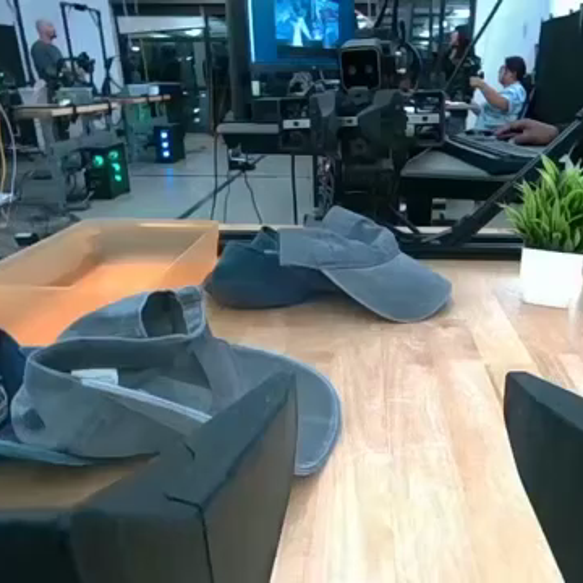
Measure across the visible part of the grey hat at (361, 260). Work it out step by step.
Actual size ≈ 18.1 cm
Endpoints: (299, 228), (444, 304)
Apparent size = √((444 - 299)² + (304 - 228)²) = 164 px
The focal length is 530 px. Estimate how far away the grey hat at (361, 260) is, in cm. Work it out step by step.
Distance from the camera = focal length · actual size / apparent size = 530 · 18.1 / 164 = 58.5 cm
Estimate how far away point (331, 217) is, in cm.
60.7
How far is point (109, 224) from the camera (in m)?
0.731
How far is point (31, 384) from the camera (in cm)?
31.8
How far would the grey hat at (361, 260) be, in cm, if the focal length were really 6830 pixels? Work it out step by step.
Distance from the camera = focal length · actual size / apparent size = 6830 · 18.1 / 164 = 753.8 cm
